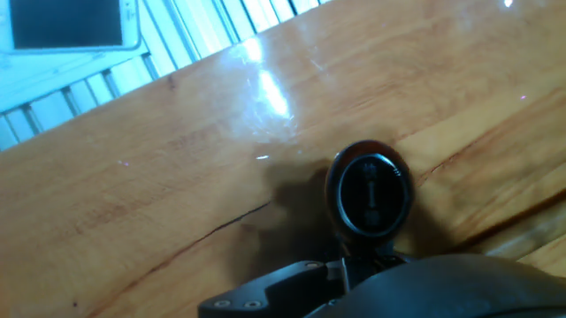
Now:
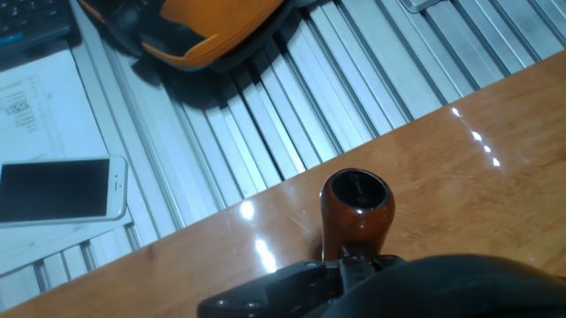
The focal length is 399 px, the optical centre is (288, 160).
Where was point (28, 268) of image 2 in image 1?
[57, 94]
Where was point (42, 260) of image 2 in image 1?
[69, 86]
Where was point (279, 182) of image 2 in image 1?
[291, 16]
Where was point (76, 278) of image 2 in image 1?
[104, 104]
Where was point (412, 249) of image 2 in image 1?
[415, 85]
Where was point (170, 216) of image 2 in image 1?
[185, 48]
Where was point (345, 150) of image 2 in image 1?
out of view
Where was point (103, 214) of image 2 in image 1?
[120, 43]
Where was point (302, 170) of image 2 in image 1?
[316, 4]
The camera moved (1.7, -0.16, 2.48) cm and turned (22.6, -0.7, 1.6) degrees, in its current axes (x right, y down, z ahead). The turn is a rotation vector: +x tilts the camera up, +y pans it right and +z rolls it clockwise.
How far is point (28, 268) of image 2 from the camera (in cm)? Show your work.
Same point in image 1: (57, 94)
Lens distortion: small
Corrected for the turn = (57, 94) rotated by (-22.6, 0.7, -1.6) degrees = (60, 260)
Shift in x = 60 - 28 = 32 px
Pixels from centre = 60 - 288 = -228 px
Depth = (focal length * move right - pixels from centre * move ahead) / shift = (399 * 1.7 - (-228) * 2.48) / 32 = (678.3 - (-565.44)) / 32 = 1243.74 / 32 = 38.9 cm
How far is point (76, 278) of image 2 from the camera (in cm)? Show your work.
Same point in image 1: (104, 104)
Lens distortion: small
Corrected for the turn = (104, 104) rotated by (-22.6, 0.7, -1.6) degrees = (106, 269)
Shift in x = 106 - 76 = 30 px
Pixels from centre = 106 - 288 = -182 px
Depth = (focal length * move right - pixels from centre * move ahead) / shift = (399 * 1.7 - (-182) * 2.48) / 30 = (678.3 - (-451.36)) / 30 = 1129.66 / 30 = 37.7 cm
